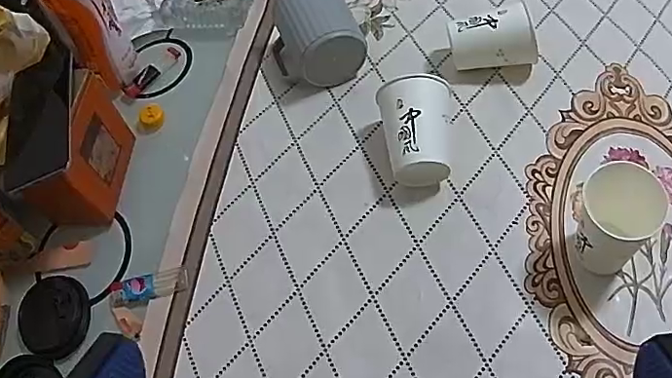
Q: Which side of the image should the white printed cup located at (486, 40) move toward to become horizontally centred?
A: left
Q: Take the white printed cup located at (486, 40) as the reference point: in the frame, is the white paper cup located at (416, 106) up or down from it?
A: down
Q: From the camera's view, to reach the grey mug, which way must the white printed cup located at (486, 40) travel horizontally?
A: left
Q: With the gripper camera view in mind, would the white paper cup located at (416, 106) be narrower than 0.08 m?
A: yep
